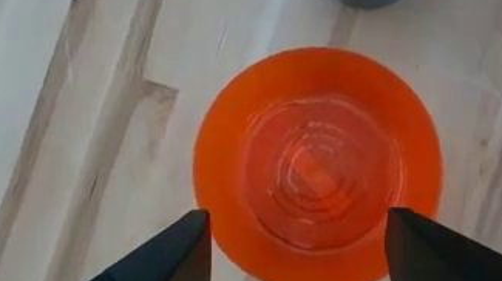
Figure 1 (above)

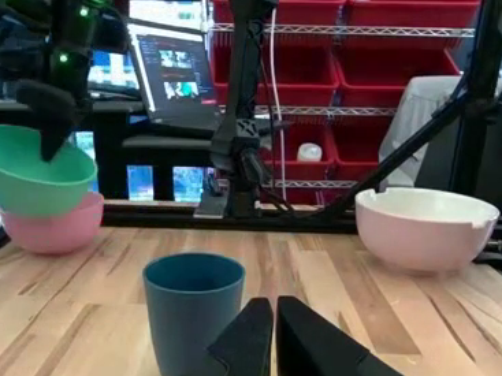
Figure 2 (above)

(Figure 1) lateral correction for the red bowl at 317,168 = Right: 30 mm
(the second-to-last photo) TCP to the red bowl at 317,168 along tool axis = 164 mm
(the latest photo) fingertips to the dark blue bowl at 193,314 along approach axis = 172 mm
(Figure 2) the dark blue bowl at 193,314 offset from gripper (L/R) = Left: 34 mm
